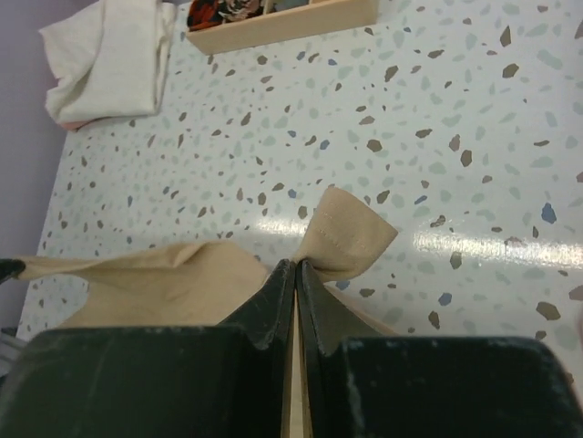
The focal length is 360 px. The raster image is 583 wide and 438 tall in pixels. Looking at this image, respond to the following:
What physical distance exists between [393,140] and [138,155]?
46.8 cm

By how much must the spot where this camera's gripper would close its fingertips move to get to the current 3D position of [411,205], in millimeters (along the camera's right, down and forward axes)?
(137, -41, 283)

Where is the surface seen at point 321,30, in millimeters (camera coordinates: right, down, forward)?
(33, -289, 530)

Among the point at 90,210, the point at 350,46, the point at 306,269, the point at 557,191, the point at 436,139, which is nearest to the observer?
the point at 306,269

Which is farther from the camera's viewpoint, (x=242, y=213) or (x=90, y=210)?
(x=90, y=210)

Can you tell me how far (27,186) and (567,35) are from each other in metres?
0.949

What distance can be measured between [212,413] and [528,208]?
1.418 ft

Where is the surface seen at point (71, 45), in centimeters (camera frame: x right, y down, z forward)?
(-46.3, -36.5, 72.0)

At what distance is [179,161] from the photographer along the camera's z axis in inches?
24.25

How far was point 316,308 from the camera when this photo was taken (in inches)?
3.61

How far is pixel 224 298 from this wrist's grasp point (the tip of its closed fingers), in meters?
0.328

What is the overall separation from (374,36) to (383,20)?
0.079 ft

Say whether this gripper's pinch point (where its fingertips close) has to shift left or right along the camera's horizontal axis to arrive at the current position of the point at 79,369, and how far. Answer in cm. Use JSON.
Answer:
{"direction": "left", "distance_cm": 1.8}

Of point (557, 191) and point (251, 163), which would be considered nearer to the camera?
point (557, 191)

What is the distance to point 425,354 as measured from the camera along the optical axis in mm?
32

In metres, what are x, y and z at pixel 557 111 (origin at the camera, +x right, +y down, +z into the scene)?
(0.280, -0.122, 0.383)

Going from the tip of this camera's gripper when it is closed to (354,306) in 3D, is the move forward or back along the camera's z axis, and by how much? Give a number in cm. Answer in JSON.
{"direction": "forward", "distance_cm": 29.0}

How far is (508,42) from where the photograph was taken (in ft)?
1.372

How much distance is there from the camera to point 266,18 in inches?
20.56

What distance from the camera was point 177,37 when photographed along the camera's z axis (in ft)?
2.233

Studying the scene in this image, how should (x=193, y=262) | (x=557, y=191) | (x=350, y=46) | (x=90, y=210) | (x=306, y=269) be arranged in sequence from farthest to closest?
(x=90, y=210) → (x=350, y=46) → (x=193, y=262) → (x=557, y=191) → (x=306, y=269)

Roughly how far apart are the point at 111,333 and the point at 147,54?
0.764m

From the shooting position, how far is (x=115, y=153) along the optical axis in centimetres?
69.8

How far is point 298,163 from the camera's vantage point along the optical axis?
1.682ft

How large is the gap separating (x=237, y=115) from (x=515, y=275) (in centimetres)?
45.0

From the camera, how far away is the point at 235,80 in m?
0.594

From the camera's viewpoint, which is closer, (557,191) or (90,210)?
(557,191)
